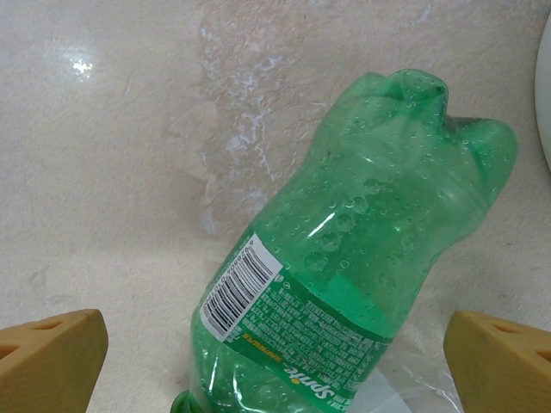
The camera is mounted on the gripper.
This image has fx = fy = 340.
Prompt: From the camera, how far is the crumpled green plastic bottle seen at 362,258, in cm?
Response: Roughly 9.4 cm.

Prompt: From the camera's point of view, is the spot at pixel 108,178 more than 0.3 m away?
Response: No

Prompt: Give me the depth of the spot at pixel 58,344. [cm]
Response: About 7.6 cm.

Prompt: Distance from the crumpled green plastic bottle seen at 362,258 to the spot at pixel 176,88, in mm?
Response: Estimated: 123 mm.

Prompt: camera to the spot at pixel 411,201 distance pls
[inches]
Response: 3.7 in or so.

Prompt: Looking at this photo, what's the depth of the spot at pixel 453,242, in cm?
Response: Roughly 10.2 cm.

